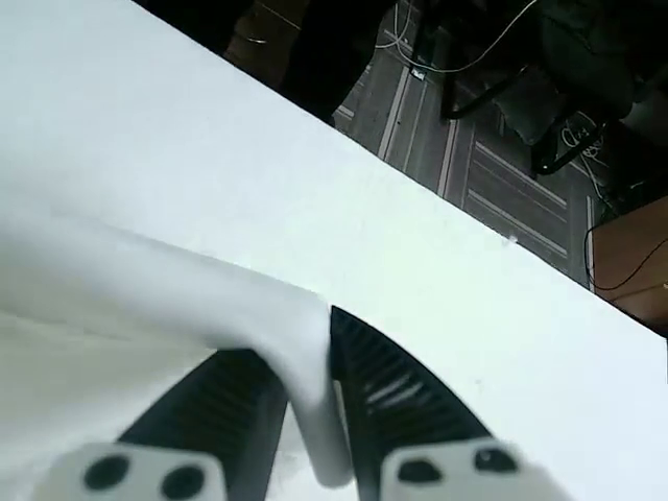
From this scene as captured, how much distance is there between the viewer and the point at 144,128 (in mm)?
308

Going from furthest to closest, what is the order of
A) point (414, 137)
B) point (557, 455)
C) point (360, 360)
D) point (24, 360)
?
point (414, 137), point (557, 455), point (24, 360), point (360, 360)

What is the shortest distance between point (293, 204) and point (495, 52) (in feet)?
5.421

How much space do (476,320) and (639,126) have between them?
2019 mm

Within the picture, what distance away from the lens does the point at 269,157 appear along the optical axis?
35.0cm

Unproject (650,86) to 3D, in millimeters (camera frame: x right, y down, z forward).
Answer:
(1003, -538, 1538)

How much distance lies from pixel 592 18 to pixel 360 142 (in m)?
0.855

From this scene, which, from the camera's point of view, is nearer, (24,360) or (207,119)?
(24,360)

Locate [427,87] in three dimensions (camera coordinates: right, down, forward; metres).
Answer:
(0.308, -0.601, 1.729)

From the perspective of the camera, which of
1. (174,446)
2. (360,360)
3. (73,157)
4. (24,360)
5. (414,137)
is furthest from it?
(414,137)

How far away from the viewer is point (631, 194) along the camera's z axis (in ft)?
6.624

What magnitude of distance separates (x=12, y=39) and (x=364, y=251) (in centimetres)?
26.4

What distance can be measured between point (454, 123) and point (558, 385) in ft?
4.795

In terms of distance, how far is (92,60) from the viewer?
303mm

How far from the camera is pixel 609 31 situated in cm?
153.0

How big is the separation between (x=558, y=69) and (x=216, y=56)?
134.9 cm

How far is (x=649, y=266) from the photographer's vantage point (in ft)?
5.338

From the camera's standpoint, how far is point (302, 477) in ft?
0.901

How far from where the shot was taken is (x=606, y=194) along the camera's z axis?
2022mm

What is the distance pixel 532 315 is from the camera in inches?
16.51

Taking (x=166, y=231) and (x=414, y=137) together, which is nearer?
(x=166, y=231)

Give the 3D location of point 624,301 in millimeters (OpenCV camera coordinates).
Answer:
(1002, 179, 1684)

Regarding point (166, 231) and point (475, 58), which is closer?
point (166, 231)
